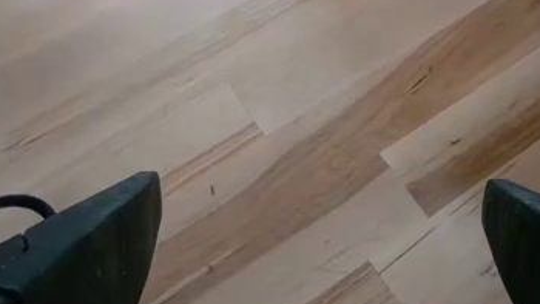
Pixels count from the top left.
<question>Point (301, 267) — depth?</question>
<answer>10.5 in</answer>
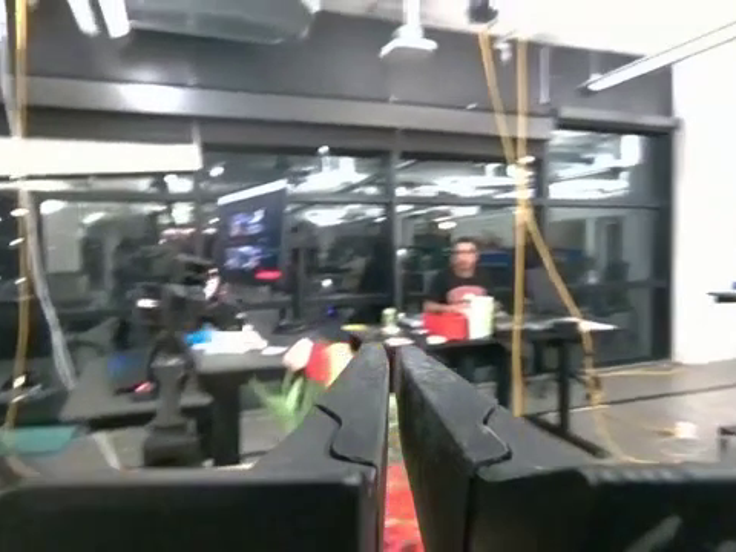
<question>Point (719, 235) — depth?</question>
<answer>196.1 in</answer>
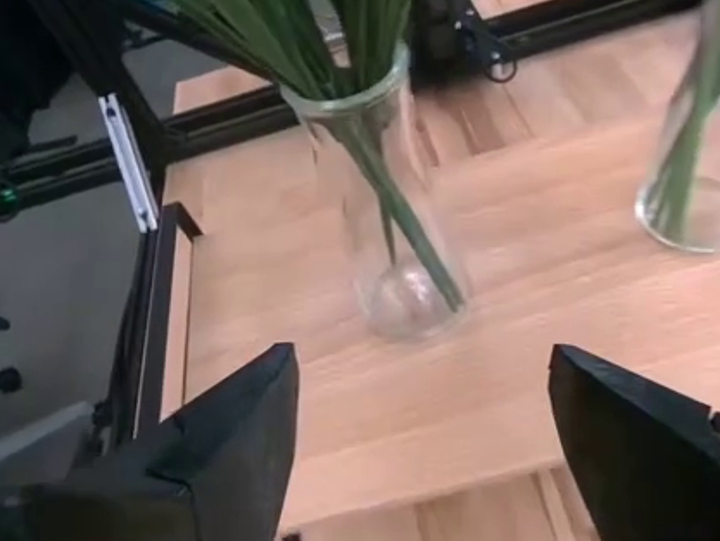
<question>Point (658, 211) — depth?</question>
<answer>10.8 in</answer>
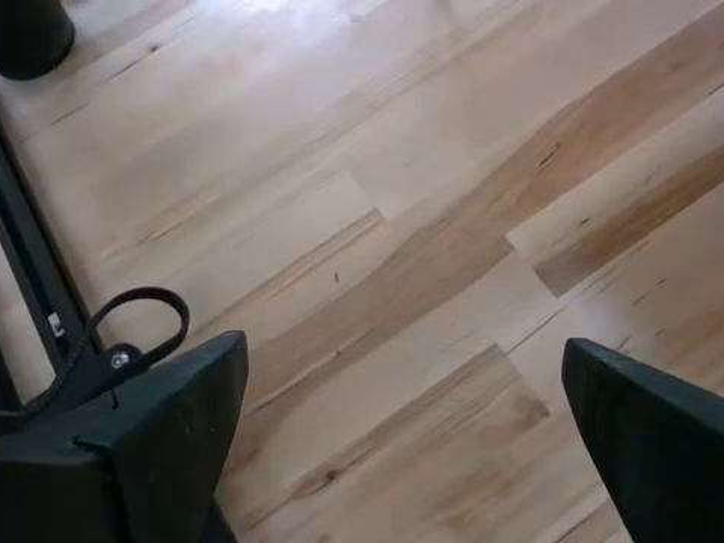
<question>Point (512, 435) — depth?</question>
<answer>9.4 in</answer>
